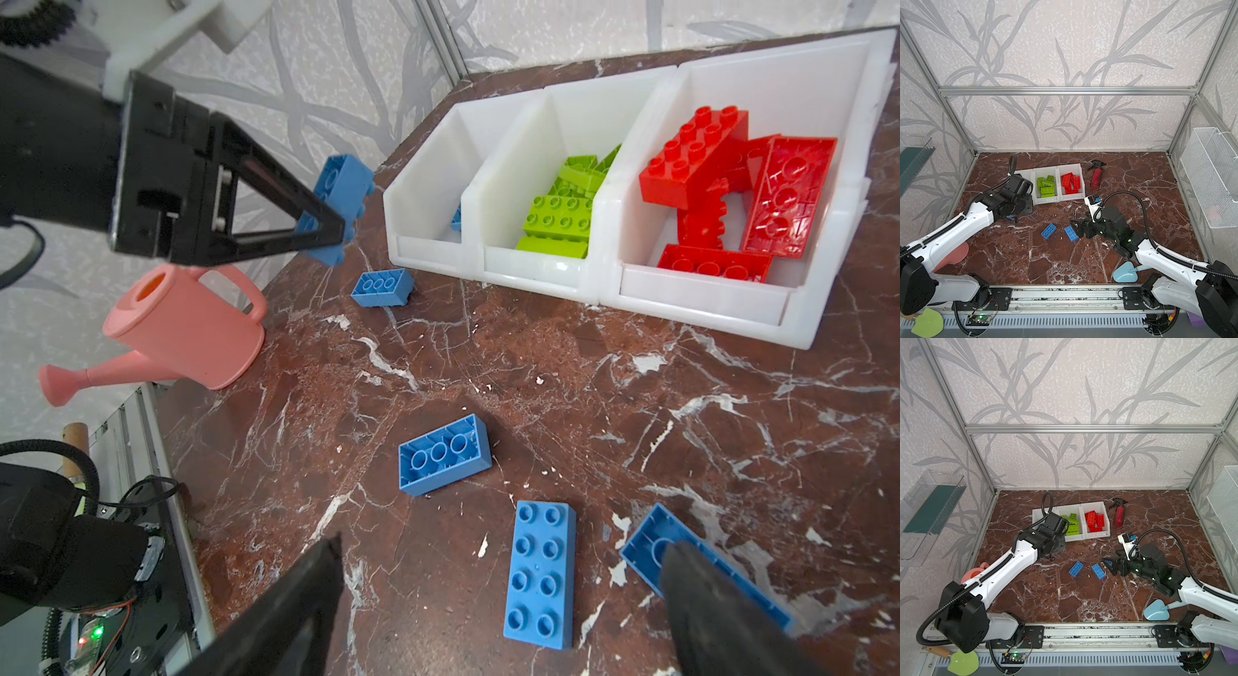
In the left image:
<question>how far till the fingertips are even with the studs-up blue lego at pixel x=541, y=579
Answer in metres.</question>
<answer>0.063 metres ahead.</answer>
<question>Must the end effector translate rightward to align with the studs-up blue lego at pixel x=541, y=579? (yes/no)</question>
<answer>Yes.</answer>
